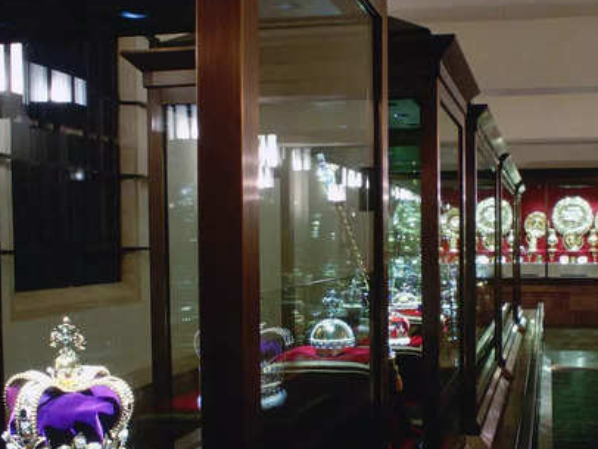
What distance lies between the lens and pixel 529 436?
3.61 meters

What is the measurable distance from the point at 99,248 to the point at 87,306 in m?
0.50

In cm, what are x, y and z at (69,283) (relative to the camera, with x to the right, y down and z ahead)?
(-175, 46, 575)

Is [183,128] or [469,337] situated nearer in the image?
[183,128]

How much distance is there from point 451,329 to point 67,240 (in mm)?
3221

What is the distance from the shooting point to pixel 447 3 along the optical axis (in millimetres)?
6319

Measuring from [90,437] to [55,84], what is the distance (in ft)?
8.71

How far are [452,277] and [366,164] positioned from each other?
2.24 metres

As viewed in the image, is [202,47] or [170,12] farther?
[170,12]

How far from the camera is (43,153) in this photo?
5.53 m

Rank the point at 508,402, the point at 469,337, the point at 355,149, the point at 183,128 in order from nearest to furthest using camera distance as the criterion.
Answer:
the point at 355,149
the point at 183,128
the point at 469,337
the point at 508,402

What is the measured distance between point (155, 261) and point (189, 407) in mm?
704

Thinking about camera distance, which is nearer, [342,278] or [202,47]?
[202,47]

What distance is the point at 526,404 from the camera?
4.43 meters

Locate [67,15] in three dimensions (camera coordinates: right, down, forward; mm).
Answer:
(-726, -659, 2406)

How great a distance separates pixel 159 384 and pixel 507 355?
14.2 feet

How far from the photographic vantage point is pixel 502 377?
6.11 meters

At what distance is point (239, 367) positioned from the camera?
1.06 metres

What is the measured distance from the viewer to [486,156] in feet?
19.0

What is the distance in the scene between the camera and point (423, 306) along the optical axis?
3153 millimetres

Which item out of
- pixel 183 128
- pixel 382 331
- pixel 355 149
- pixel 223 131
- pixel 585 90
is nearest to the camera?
pixel 223 131

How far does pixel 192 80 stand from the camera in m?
3.34

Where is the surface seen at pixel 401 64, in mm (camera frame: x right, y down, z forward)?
(445, -691, 3101)
